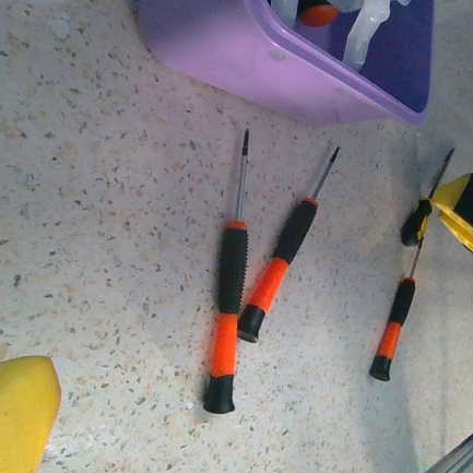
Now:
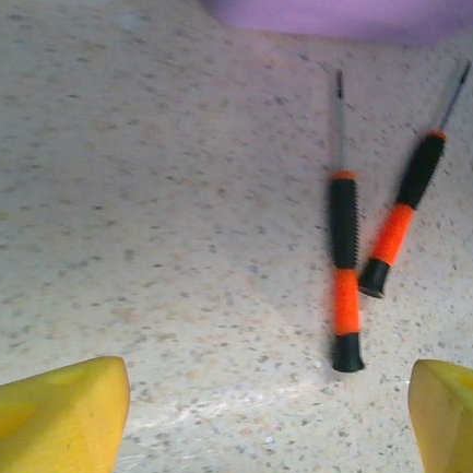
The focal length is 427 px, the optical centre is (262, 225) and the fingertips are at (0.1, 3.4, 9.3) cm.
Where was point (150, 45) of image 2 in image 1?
[79, 59]
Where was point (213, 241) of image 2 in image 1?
[110, 275]
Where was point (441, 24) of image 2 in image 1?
[326, 111]
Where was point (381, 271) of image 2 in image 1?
[258, 317]
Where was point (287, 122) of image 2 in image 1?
[196, 167]
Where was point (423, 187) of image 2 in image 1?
[298, 245]
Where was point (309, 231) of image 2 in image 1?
[199, 273]
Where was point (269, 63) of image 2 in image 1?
[189, 108]
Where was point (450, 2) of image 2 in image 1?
[350, 102]
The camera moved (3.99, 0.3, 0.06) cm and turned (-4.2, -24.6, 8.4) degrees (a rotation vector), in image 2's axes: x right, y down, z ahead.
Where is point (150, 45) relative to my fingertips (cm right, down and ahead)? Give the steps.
Same point in image 1: (79, 59)
Lens distortion: small
With the camera's turn undone = (79, 59) rotated by (4.2, 24.6, -8.4) degrees = (247, 53)
Shift in x = 247 - 150 = 97 px
Pixels from centre = 247 - 262 = -15 px
Depth = (focal length * move right - pixels from centre * move ahead) / shift = (427 * 3.99 - (-15) * 0.06) / 97 = (1703.73 - (-0.9)) / 97 = 1704.63 / 97 = 17.6 cm
Right of the camera = (x - centre x) * depth / focal length = (150 - 262) * 17.6 / 427 = -4.6 cm
Down from the camera = (y - centre y) * depth / focal length = (45 - 225) * 17.6 / 427 = -7.4 cm
From the fingertips = (right, down, depth) - fingertips = (-4.6, -7.4, 17.6) - (0.1, 3.4, 9.3) = (-4.7, -10.8, 8.3) cm
Would the fingertips close on that exact spot? no
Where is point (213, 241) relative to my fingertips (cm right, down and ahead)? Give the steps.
Same point in image 1: (110, 275)
Lens distortion: small
With the camera's turn undone = (110, 275) rotated by (4.2, 24.6, -8.4) degrees = (305, 249)
Shift in x = 305 - 213 = 92 px
Pixels from centre = 305 - 262 = 43 px
Depth = (focal length * move right - pixels from centre * move ahead) / shift = (427 * 3.99 - 43 * 0.06) / 92 = (1703.73 - 2.58) / 92 = 1701.15 / 92 = 18.5 cm
Right of the camera = (x - centre x) * depth / focal length = (213 - 262) * 18.5 / 427 = -2.1 cm
Down from the camera = (y - centre y) * depth / focal length = (241 - 225) * 18.5 / 427 = 0.7 cm
From the fingertips = (right, down, depth) - fingertips = (-2.1, 0.7, 18.5) - (0.1, 3.4, 9.3) = (-2.2, -2.7, 9.2) cm
Would the fingertips close on that exact spot? no
